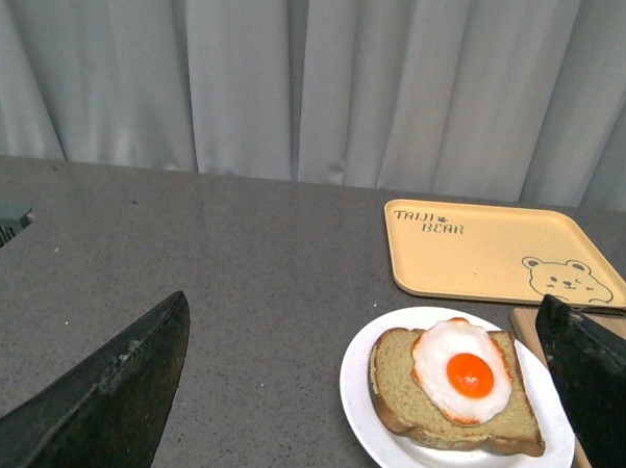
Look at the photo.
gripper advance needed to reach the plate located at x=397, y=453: 4.5 inches
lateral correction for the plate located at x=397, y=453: right
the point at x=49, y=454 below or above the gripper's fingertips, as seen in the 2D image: below
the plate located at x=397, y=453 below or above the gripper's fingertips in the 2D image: below
